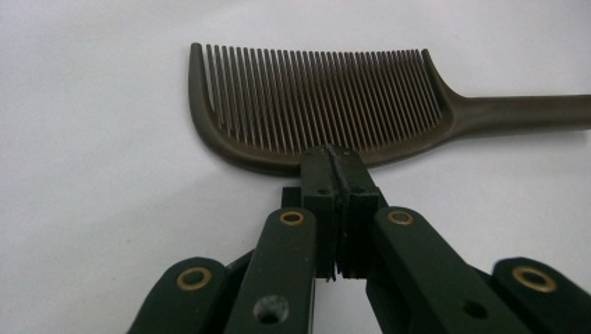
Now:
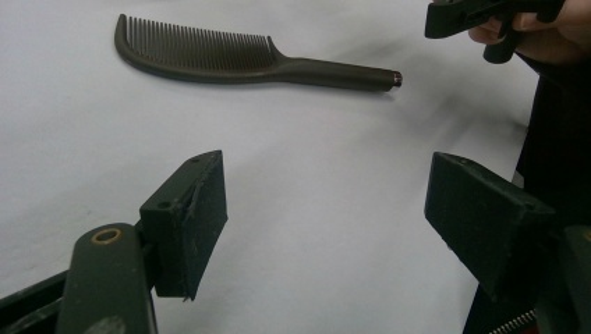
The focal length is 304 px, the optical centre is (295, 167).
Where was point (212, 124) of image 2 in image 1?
hidden
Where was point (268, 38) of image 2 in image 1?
[424, 55]
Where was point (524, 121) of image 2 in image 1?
out of view
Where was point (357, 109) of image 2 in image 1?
[552, 171]
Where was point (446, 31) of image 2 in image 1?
moved
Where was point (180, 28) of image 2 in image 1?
[290, 58]
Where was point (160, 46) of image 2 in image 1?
[266, 106]
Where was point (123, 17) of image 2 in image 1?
[197, 49]
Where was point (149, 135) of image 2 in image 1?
hidden
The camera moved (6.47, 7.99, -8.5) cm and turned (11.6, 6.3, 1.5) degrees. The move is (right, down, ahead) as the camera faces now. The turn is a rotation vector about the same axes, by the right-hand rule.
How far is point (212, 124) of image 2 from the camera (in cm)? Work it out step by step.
In image 1: hidden, so can't triangulate
Depth ≈ 18.5 cm
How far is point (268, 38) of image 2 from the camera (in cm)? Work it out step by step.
In image 1: (424, 55)
Lens distortion: small
Without the rotation = (424, 55) rotated by (-11.6, -6.3, -1.5) degrees = (379, 121)
Disparity in x = 379 - 268 = 111 px
Pixels from centre = 379 - 295 = 84 px
Depth = (focal length * move right - pixels from centre * move ahead) / disparity = (304 * 6.47 - 84 * (-8.5)) / 111 = (1966.88 - (-714)) / 111 = 2680.88 / 111 = 24.2 cm
